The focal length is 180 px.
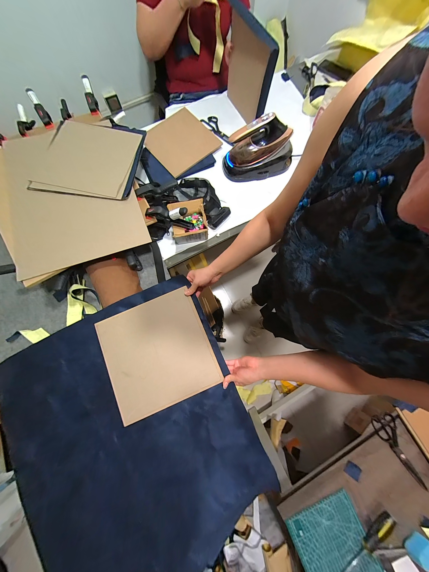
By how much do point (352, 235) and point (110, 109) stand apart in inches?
73.32

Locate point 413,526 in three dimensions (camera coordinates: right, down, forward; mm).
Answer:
(624, 754, 574)

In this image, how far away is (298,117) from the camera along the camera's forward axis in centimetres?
107.8

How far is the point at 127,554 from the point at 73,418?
414 millimetres

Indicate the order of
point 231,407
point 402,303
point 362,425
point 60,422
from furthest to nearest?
1. point 362,425
2. point 60,422
3. point 231,407
4. point 402,303

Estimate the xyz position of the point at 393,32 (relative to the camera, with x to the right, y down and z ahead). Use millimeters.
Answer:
(702, -992, 717)

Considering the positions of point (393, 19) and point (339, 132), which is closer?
point (339, 132)

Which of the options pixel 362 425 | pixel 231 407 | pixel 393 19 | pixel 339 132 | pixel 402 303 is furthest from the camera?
pixel 362 425

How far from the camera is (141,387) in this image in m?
0.530

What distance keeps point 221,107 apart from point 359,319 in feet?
3.919

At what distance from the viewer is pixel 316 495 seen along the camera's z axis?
58.2 cm

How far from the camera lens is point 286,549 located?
744 mm

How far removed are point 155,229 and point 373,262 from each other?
716 millimetres

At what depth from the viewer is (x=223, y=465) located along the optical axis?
50.5 cm

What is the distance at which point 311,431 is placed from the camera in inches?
49.40

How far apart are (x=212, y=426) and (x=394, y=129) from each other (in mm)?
663

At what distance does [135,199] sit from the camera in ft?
2.105

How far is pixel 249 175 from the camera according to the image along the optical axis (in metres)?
0.805

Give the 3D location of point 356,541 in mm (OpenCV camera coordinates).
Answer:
(439, 788, 567)

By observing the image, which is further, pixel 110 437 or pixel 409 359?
pixel 110 437

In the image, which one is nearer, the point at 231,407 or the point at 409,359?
the point at 409,359

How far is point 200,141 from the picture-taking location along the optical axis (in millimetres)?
872

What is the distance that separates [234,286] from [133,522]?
1.233 meters
